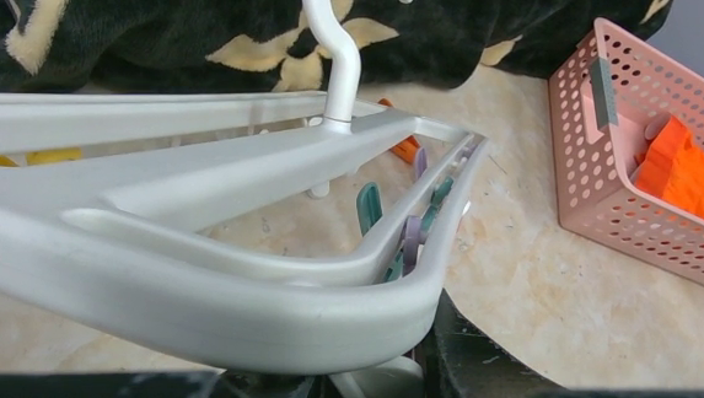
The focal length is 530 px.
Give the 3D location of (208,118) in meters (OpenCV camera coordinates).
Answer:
(-0.062, -0.035, 0.236)

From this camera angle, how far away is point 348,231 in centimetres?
36.9

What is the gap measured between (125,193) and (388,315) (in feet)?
0.195

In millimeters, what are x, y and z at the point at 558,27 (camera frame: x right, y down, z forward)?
(195, -161, 491)

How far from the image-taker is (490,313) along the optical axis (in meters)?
0.387

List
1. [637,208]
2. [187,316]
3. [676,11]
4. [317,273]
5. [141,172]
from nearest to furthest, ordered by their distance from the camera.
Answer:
[187,316] → [317,273] → [141,172] → [637,208] → [676,11]

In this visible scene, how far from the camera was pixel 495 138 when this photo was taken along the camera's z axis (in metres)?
0.486

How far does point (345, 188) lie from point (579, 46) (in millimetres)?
304

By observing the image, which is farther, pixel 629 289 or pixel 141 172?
pixel 629 289

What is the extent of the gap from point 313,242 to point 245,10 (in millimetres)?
148

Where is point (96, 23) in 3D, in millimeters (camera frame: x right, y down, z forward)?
(-112, -77, 242)

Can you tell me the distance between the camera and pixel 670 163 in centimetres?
53.9

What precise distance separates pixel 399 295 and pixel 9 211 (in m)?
0.059

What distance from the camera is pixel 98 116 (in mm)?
179

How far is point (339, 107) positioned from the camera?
0.234 meters

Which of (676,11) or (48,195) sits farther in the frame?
(676,11)

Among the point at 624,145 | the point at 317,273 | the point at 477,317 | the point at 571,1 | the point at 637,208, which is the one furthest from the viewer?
the point at 624,145

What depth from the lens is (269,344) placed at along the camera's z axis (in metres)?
0.074

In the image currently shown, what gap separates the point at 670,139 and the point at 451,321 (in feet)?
1.880

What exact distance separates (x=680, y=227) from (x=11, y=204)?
474 millimetres

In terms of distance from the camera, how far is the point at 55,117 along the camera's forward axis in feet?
0.540

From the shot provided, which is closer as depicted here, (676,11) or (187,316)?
(187,316)

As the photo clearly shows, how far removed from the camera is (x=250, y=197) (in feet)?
0.505
